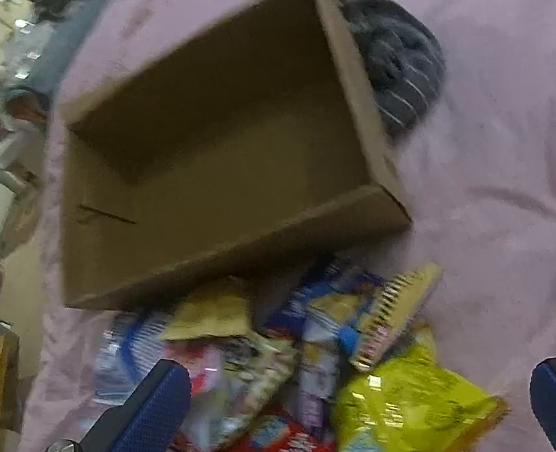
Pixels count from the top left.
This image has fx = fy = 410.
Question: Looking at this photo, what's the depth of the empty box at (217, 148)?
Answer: roughly 39.8 cm

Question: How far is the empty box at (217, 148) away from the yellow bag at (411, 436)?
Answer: roughly 31.6 cm

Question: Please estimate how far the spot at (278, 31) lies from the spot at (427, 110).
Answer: roughly 14.6 cm

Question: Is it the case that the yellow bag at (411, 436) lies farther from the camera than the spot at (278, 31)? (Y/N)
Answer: N

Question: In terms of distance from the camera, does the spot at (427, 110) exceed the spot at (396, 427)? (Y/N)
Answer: Y

